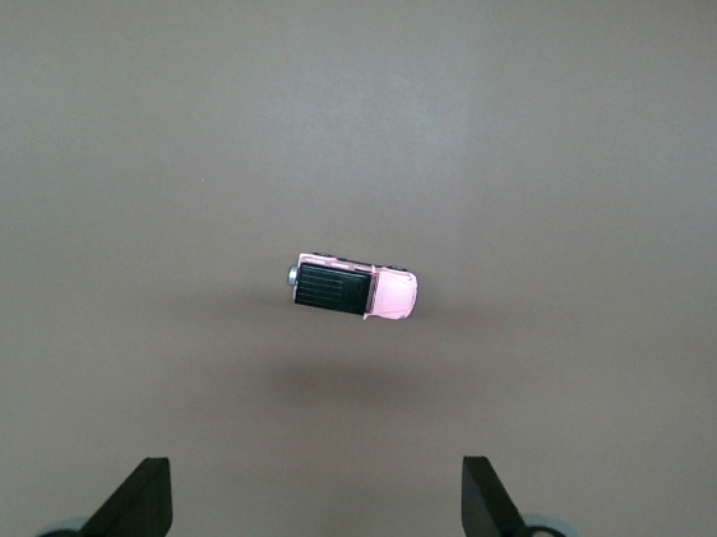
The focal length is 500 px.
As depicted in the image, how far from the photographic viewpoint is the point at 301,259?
0.488 metres

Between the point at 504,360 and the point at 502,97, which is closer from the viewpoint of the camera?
the point at 502,97

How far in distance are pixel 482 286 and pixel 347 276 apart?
0.155 meters

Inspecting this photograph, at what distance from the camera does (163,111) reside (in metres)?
0.502

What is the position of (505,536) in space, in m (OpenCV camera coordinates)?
(0.034, 0.061, 0.112)

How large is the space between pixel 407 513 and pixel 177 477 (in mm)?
272

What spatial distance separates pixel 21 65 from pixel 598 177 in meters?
0.599

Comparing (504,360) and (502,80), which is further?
(504,360)

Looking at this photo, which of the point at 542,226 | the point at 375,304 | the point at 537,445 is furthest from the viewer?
the point at 537,445

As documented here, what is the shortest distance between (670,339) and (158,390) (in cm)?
56.7

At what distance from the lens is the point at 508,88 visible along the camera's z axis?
496 mm

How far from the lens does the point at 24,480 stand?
22.39 inches

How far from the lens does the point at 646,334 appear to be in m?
0.535

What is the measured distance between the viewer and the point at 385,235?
1.706 ft

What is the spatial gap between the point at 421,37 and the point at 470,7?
0.177 ft

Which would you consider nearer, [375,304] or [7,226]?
[375,304]

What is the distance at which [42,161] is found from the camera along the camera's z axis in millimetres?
511

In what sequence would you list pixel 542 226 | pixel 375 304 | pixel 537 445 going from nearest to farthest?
pixel 375 304, pixel 542 226, pixel 537 445

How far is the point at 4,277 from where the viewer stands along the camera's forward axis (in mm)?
531

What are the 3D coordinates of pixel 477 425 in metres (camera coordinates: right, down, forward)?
(0.134, 0.176, 0.553)

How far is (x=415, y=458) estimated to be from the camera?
561 millimetres

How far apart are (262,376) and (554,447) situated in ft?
1.112

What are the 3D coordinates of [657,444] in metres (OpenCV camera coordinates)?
(0.337, 0.199, 0.555)
